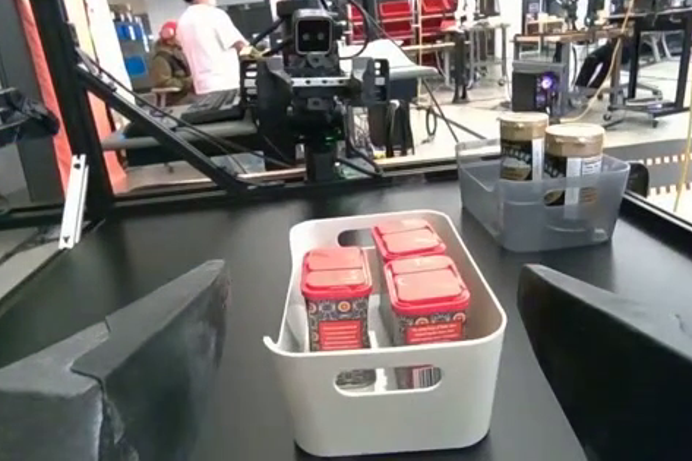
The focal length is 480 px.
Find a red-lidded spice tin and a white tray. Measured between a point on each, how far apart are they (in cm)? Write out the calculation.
Red-lidded spice tin: pixel (407, 239), depth ≈ 34.5 cm
White tray: pixel (378, 419), depth ≈ 27.2 cm
Difference in the image plane ≈ 10.2 cm
Depth difference = 34.5 - 27.2 = 7.3 cm
Distance = √(difference in the image plane² + depth difference²) = √(10.2² + 7.3²) = 12.5 cm
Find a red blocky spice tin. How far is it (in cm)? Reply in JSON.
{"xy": [335, 270], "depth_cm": 34.2}
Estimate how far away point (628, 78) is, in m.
3.650
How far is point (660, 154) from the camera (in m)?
2.532
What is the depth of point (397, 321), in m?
0.287
